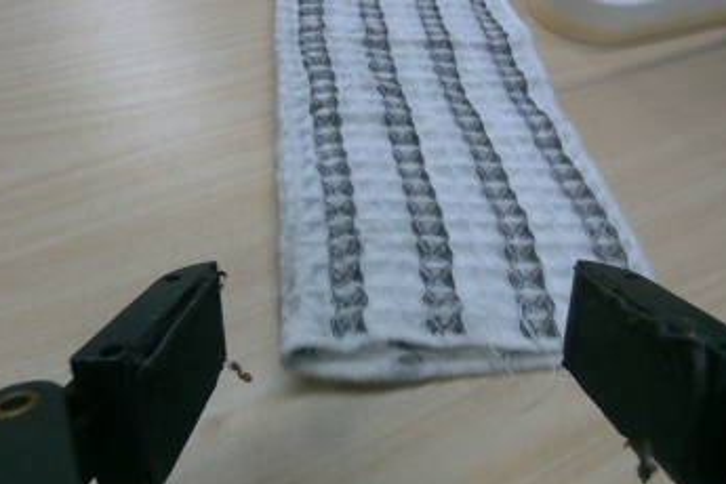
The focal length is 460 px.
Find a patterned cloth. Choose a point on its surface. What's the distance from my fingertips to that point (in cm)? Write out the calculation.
Where the fingertips would meet: pixel (399, 283), depth ≈ 11.4 cm
Patterned cloth: pixel (447, 207), depth ≈ 18.8 cm
Ahead = object depth − fingertip depth = 18.8 − 11.4 = 7.4 cm
Right of the fingertips ≈ 2.6 cm
Down from the fingertips ≈ -2.6 cm
Distance = √(ahead² + right² + down²) = √(7.4² + 2.6² + (-2.6)²) = 8.3 cm
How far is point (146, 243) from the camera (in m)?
0.167
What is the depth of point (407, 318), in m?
0.157
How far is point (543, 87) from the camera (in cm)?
24.1
